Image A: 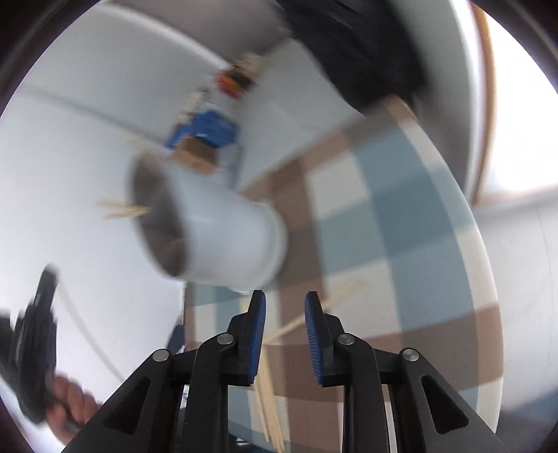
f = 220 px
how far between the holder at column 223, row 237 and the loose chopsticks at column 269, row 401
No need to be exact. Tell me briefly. Around 190mm, point to point.
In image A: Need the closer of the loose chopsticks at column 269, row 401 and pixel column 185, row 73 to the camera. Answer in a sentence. The loose chopsticks at column 269, row 401 are nearer the lens.
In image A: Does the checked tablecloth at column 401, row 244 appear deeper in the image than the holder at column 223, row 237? no
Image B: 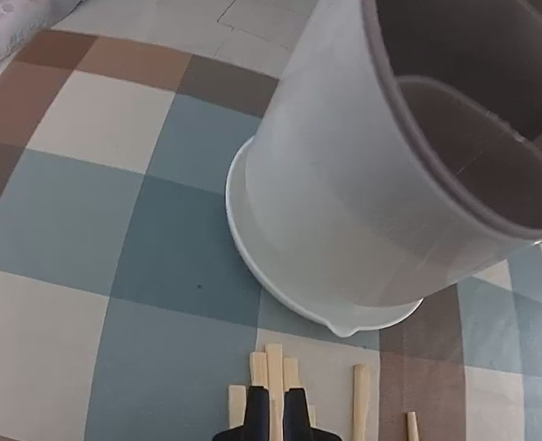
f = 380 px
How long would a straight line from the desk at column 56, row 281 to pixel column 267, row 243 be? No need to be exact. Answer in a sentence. That's roughly 86mm.
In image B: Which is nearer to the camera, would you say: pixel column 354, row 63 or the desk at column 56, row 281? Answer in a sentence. Pixel column 354, row 63 is nearer the lens.
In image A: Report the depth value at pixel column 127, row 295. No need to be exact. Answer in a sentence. It's about 836mm away.
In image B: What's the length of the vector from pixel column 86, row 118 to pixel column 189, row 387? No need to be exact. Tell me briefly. Close to 143mm.
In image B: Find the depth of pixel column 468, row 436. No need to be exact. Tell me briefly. 168mm or so.
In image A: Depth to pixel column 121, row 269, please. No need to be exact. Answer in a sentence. That's 840mm.
